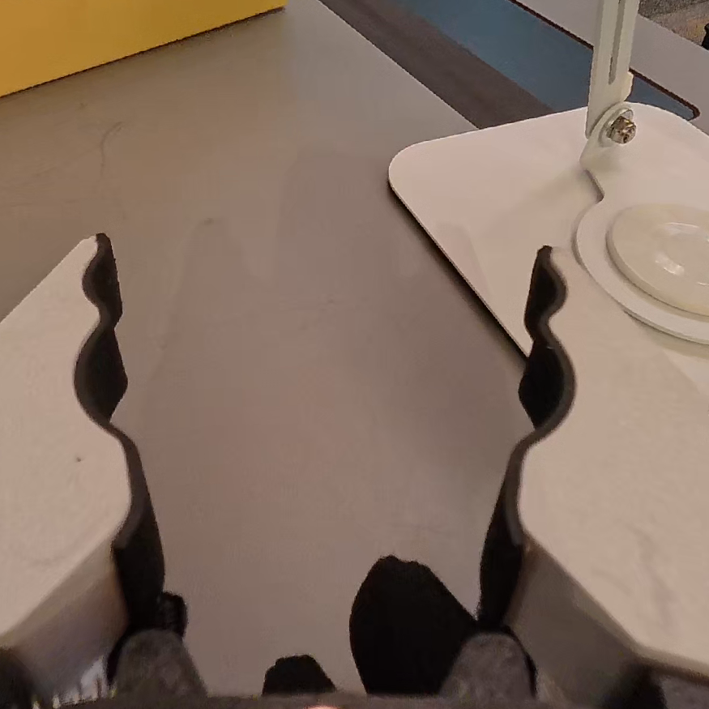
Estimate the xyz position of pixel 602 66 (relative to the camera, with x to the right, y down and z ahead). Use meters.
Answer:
(0.099, -0.118, 0.262)

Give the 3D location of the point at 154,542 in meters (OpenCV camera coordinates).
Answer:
(-0.048, 0.043, 0.156)

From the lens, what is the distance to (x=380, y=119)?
0.325 metres

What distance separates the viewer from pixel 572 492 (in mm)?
79

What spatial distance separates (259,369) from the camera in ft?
0.727

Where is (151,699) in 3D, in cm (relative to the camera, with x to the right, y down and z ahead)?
(-1.7, 2.7, 5.4)

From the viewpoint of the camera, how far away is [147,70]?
0.340 m

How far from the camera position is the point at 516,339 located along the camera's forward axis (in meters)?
0.232

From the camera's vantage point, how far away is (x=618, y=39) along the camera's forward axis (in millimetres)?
252

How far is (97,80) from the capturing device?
33.2 centimetres

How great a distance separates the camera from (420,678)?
16.7 cm

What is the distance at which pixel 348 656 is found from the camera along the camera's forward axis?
0.169m
